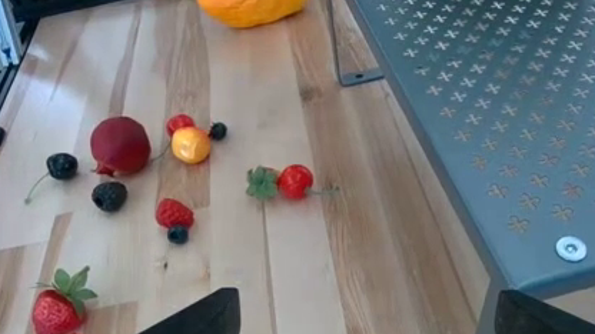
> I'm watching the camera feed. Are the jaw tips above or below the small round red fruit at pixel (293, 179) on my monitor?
below
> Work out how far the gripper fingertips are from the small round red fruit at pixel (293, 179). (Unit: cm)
24.6 cm
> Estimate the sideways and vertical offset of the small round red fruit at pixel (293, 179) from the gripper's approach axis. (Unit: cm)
3.6 cm left, 3.2 cm down
